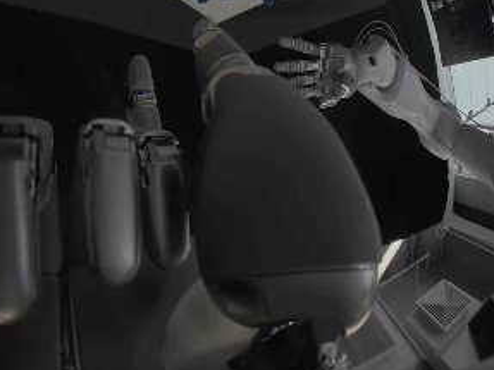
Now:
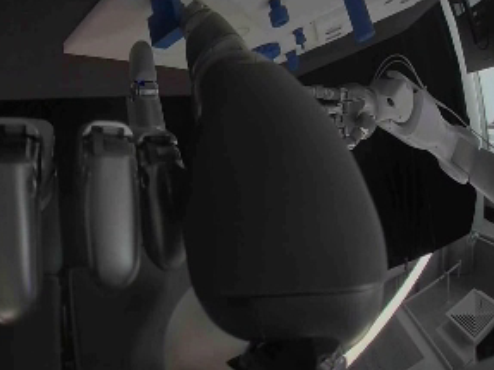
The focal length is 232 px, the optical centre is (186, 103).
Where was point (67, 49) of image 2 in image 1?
out of view
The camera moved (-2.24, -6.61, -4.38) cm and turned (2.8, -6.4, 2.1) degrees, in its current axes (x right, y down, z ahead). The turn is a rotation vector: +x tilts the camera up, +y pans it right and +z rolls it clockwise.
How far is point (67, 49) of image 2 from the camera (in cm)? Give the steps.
Same point in image 1: out of view, so can't triangulate
Depth by eye ≈ 16.0 cm
